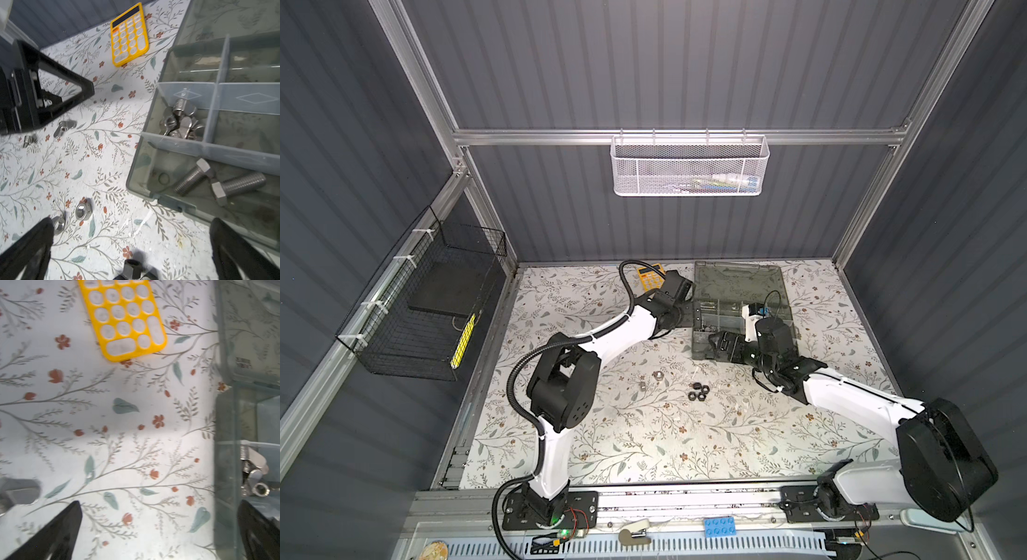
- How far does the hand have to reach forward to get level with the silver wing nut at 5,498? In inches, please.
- The silver wing nut at 5,498: 1.5 inches.
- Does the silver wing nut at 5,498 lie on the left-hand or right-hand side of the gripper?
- Easy: left.
